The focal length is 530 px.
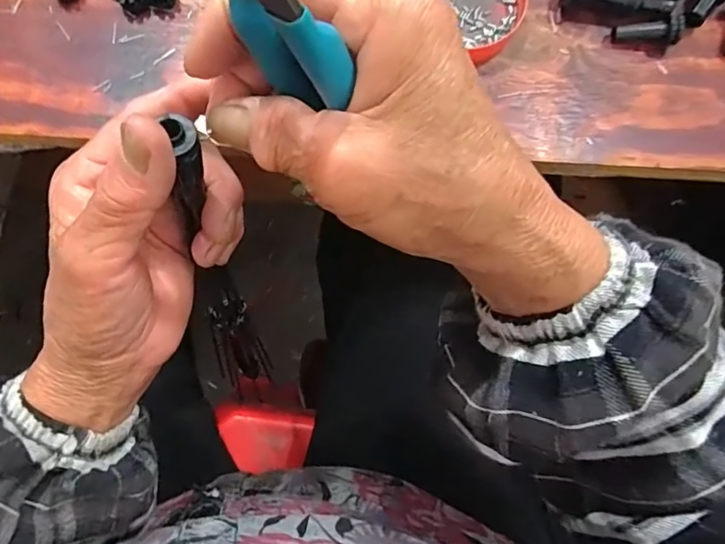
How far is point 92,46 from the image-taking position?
33.7 centimetres

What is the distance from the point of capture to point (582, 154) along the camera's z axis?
342 mm

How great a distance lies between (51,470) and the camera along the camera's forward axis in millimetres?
214

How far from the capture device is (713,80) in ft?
1.191

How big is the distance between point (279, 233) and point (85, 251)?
0.902 metres

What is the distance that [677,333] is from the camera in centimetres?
18.3

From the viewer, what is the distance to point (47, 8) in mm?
334

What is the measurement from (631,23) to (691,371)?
0.269 m

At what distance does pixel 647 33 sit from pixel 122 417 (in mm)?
387

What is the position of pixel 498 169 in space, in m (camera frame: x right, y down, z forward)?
(0.039, -0.030, 0.159)

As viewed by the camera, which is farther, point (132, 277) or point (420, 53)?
point (132, 277)

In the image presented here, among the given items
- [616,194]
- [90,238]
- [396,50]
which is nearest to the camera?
[396,50]

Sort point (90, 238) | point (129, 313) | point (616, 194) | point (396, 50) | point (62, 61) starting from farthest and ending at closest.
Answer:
point (616, 194)
point (62, 61)
point (129, 313)
point (90, 238)
point (396, 50)

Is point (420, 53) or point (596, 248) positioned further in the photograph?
point (596, 248)

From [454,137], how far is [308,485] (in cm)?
29.9

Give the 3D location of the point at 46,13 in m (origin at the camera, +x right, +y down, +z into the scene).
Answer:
(-0.215, -0.176, 0.333)

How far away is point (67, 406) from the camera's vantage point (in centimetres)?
21.5

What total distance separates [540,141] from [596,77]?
0.061 metres

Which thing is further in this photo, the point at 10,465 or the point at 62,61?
the point at 62,61

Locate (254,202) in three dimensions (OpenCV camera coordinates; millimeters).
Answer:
(-221, -140, 1041)

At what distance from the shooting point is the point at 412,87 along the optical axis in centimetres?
14.6

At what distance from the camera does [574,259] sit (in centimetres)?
17.8

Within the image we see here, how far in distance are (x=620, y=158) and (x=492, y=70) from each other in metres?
0.096
